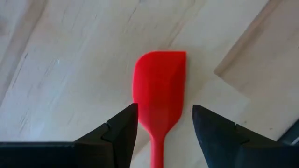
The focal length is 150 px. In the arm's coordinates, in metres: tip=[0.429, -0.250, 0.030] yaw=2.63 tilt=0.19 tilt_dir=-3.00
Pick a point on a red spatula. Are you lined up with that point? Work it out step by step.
Red spatula: at (160, 93)
Where the gripper would land: (162, 108)
Gap right in the image ≈ -0.002 m
Gap up in the image ≈ 0.012 m
Image right, in the arm's axes = (cos(yaw), sin(yaw)) = (cos(2.63), sin(2.63)) = (-0.872, 0.490)
Image up, in the arm's axes = (-sin(yaw), cos(yaw)) = (-0.490, -0.872)
Move = gap right * image right + gap up * image up = -0.002 * (-0.872, 0.490) + 0.012 * (-0.490, -0.872) = (-0.004, -0.011) m
New position = tip + move = (0.429, -0.250) + (-0.004, -0.011) = (0.425, -0.261) m
Distance to move = sqrt((-0.004)^2 + (-0.011)^2) = 0.012 m
Lined up (within 0.02 m)? 0.012 < 0.02, so yes
